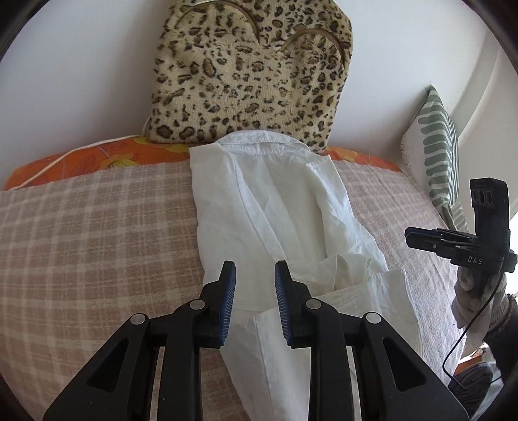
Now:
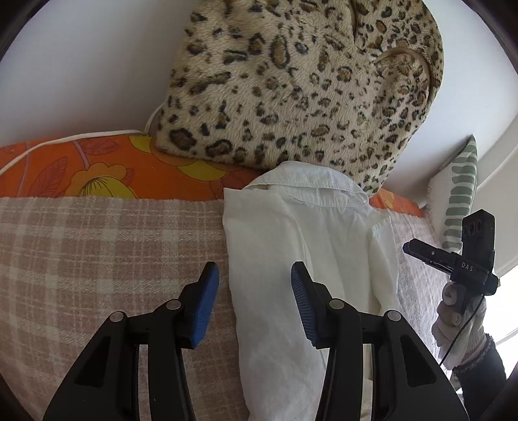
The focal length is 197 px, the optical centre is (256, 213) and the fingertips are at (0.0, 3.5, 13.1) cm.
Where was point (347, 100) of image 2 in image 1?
[266, 82]
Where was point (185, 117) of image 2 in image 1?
[164, 118]
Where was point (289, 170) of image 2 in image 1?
[233, 135]
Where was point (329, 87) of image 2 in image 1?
[248, 78]
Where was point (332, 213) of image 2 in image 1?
[271, 157]
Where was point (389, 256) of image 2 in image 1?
[332, 183]
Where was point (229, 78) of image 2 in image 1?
[184, 91]
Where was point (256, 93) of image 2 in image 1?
[202, 96]
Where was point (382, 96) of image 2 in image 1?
[296, 71]
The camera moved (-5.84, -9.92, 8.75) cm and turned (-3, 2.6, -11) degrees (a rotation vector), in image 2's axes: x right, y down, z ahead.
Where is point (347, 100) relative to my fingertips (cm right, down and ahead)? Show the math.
In image 1: (266, 82)
Lens distortion: too large to triangulate
Estimated depth ~ 18.4 cm
Right of the camera ~ 10.7 cm
Down from the camera ~ -13.2 cm
From the fingertips = (right, down, depth) - fingertips = (10.7, -13.2, 18.4) - (0.0, 3.5, 13.1) = (10.7, -16.7, 5.3) cm
If I closed now, would that point be between the fingertips? no
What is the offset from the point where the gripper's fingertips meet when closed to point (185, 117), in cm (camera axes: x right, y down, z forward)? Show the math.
In image 1: (164, 118)
Lens distortion: too large to triangulate
Estimated depth ~ 15.3 cm
Right of the camera ~ -6.3 cm
Down from the camera ~ -8.6 cm
From the fingertips = (right, down, depth) - fingertips = (-6.3, -8.6, 15.3) - (0.0, 3.5, 13.1) = (-6.3, -12.1, 2.2) cm
If I closed now, would that point be between the fingertips? no
